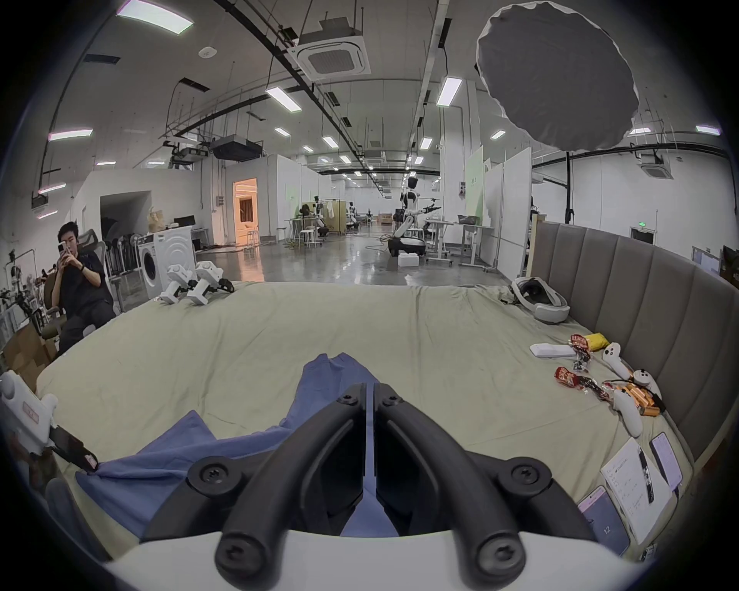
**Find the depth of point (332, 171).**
Around 21.7 feet.

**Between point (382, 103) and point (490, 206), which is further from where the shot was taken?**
Point (382, 103).

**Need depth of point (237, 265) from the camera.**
Around 13.5 feet.

